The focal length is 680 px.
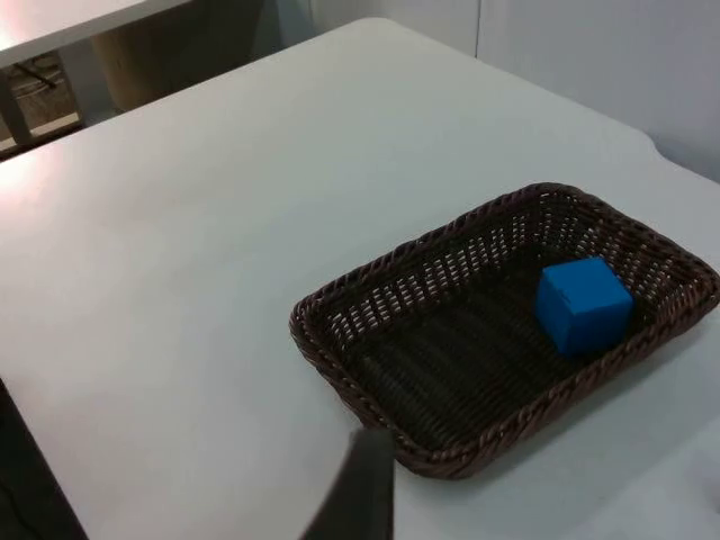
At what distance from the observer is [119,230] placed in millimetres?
705

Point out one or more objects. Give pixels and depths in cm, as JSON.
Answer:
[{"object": "dark brown woven wicker basket", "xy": [339, 326], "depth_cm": 54.6}]

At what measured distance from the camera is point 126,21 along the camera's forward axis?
3.329 ft

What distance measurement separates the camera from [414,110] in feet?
2.79

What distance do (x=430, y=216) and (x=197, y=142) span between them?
30.9 centimetres

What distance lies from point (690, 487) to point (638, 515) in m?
0.04

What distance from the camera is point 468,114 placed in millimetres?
836

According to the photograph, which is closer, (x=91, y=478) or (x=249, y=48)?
(x=91, y=478)

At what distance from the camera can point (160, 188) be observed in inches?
29.73

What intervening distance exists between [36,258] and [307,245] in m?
0.27

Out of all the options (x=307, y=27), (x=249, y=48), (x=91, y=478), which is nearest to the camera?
(x=91, y=478)

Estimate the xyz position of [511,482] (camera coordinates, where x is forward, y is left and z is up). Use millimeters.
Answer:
(480, -106, -134)

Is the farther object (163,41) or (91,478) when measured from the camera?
(163,41)

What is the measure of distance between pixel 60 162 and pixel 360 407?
1.770 ft

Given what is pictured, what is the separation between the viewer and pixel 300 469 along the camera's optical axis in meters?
0.49

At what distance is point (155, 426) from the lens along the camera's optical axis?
20.77 inches

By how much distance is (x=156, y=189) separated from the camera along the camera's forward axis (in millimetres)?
754

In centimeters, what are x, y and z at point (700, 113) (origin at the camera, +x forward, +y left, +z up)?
(72.0, -35.5, 18.4)
